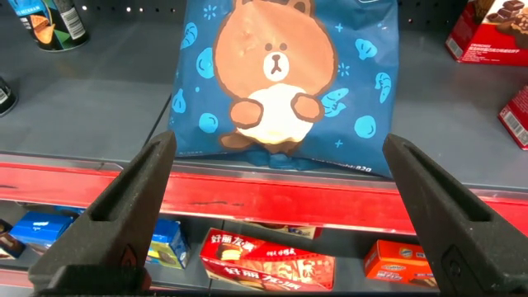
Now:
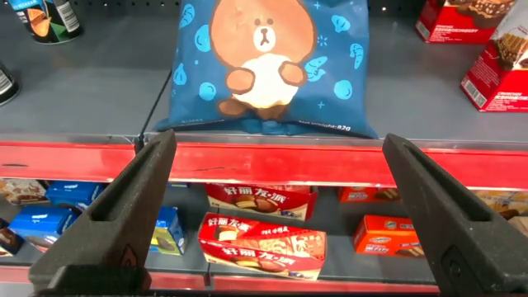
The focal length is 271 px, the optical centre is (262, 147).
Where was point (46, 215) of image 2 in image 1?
[47, 223]
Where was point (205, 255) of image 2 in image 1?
[207, 271]
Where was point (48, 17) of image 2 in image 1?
[51, 24]
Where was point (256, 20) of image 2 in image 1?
[267, 44]
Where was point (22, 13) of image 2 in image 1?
[25, 19]
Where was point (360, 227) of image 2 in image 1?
[373, 251]
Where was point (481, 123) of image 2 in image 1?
[524, 165]
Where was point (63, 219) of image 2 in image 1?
[63, 227]
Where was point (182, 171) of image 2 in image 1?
[180, 203]
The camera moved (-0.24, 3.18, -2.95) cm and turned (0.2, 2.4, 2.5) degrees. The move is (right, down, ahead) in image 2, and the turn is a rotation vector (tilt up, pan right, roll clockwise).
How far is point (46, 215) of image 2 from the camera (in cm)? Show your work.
In image 1: (47, 223)
Lens distortion: small
Corrected for the turn = (47, 223) rotated by (-0.2, -2.4, -2.5) degrees = (31, 237)
Shift in y = 237 − 215 = 22 px
Pixels from centre = 237 − 147 = 90 px
Depth = (focal length × move down − pixels from centre × move ahead) ÷ shift = (271 × 3.18 − 90 × (-2.95)) ÷ 22 = (861.78 − (-265.5)) ÷ 22 = 1127.28 ÷ 22 = 51.2 cm
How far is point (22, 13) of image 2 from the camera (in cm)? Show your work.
In image 1: (25, 19)
Lens distortion: small
Corrected for the turn = (25, 19) rotated by (-0.2, -2.4, -2.5) degrees = (-1, 26)
Shift in x = -1 − 22 = -23 px
Pixels from centre = -1 − 262 = -263 px
Depth = (focal length × move right − pixels from centre × move ahead) ÷ shift = (271 × (-0.24) − (-263) × (-2.95)) ÷ (-23) = (-65.04 − 775.85) ÷ (-23) = -840.89 ÷ (-23) = 36.6 cm
